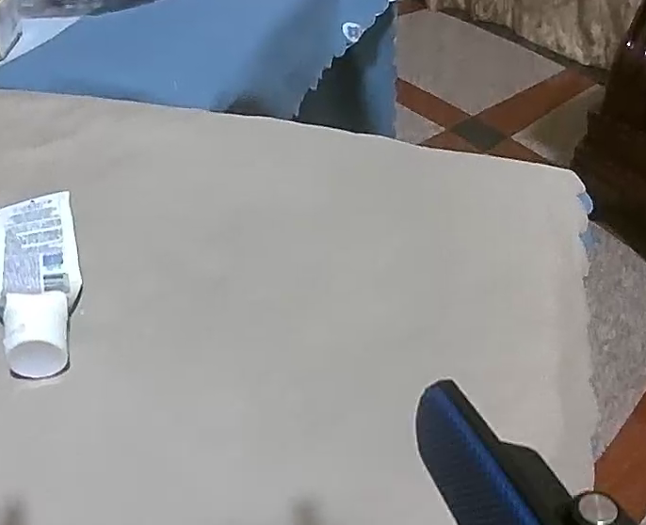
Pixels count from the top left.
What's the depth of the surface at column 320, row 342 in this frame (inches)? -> 10.0
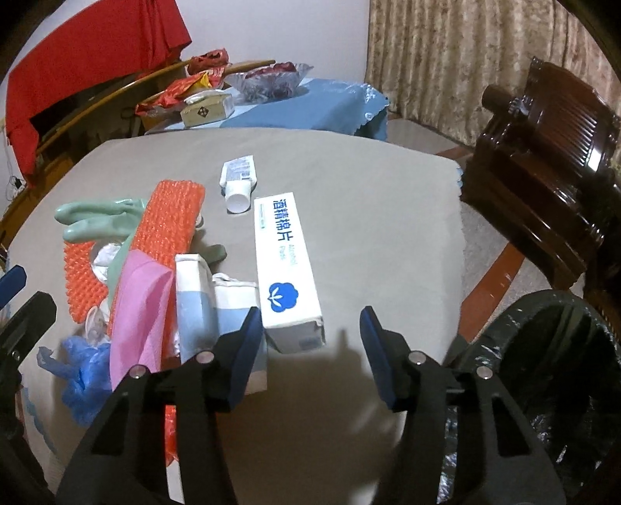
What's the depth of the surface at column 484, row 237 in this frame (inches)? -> 33.6
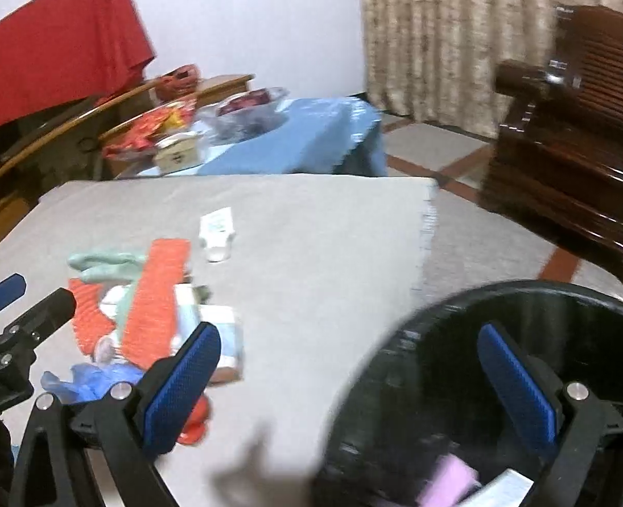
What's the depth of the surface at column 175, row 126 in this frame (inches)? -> 30.8
